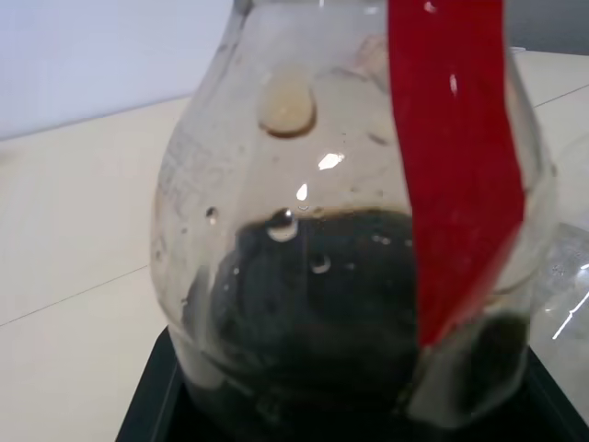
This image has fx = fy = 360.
### Am I right that pixel (x=277, y=323) is closer to the camera than pixel (x=263, y=294), or not?
Yes.

### Am I right that pixel (x=155, y=359) is closer to the camera than the dark drink seen at (x=313, y=313), or not?
Yes.

### Am I right that pixel (x=330, y=319) is closer to the camera than pixel (x=122, y=257), or not?
Yes.

### Am I right that pixel (x=167, y=415) is closer to the camera than pixel (x=65, y=123), or not?
Yes.

### How far would I have to move to get from pixel (x=277, y=323) to the dark drink seen at (x=313, y=313) in a straight line?
0.7 inches.

